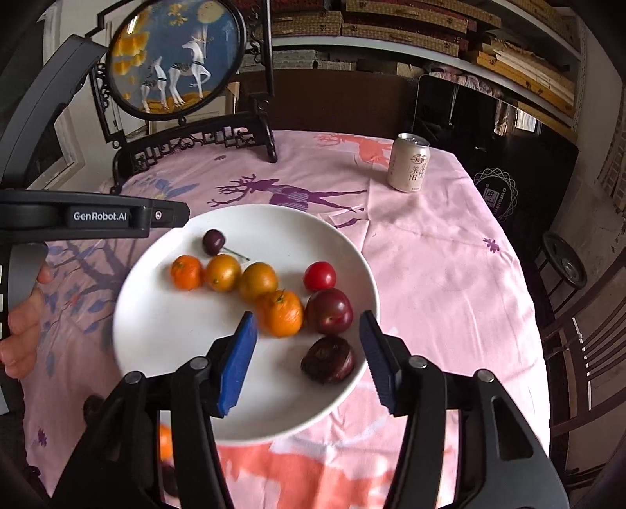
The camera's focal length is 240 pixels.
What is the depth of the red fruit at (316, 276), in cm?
21.8
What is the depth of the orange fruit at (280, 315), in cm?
19.4
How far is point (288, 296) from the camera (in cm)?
19.1
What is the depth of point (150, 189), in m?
0.390
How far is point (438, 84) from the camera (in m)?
0.689
